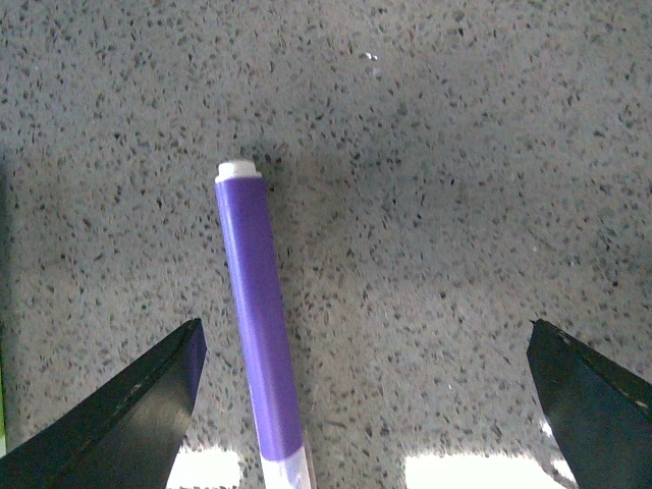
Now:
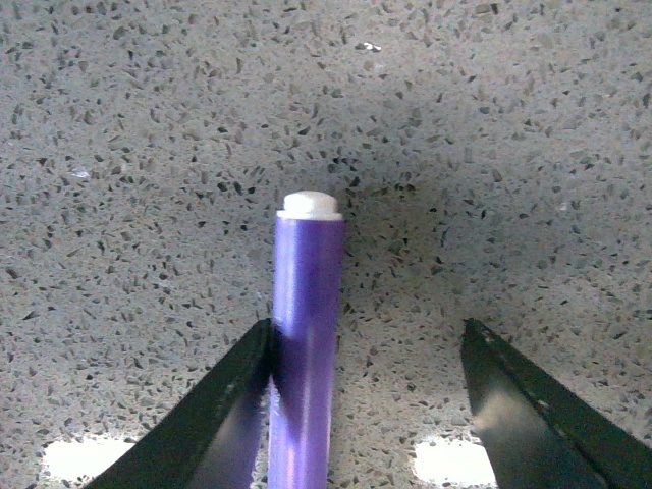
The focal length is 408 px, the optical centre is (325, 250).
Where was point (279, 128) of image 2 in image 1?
[301, 115]
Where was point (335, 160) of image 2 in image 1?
[342, 139]
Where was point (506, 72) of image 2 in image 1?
[469, 77]
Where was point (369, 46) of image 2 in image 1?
[369, 56]
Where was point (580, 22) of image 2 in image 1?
[522, 44]
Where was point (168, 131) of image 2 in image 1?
[216, 115]
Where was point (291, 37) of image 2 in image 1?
[312, 47]
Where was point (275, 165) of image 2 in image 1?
[297, 142]
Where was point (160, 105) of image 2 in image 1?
[211, 95]
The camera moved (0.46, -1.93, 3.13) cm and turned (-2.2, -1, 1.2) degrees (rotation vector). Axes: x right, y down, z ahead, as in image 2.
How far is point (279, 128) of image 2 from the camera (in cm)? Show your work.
In image 1: (301, 115)
Lens distortion: small
Corrected for the turn = (301, 115) rotated by (2.2, 1, -1.2) degrees = (305, 98)
Shift in y = 98 - 128 = -30 px
Pixels from centre = 98 - 250 = -152 px
Depth = (focal length × move down - pixels from centre × move ahead) / shift = (408 × (-1.93) - (-152) × 3.13) / (-30) = (-787.44 - (-475.76)) / (-30) = -311.68 / (-30) = 10.4 cm
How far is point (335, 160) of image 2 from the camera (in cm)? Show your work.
In image 1: (342, 139)
Lens distortion: small
Corrected for the turn = (342, 139) rotated by (2.2, 1, -1.2) degrees = (347, 121)
Shift in y = 121 - 160 = -39 px
Pixels from centre = 121 - 250 = -129 px
Depth = (focal length × move down - pixels from centre × move ahead) / shift = (408 × (-1.93) - (-129) × 3.13) / (-39) = (-787.44 - (-403.77)) / (-39) = -383.67 / (-39) = 9.8 cm
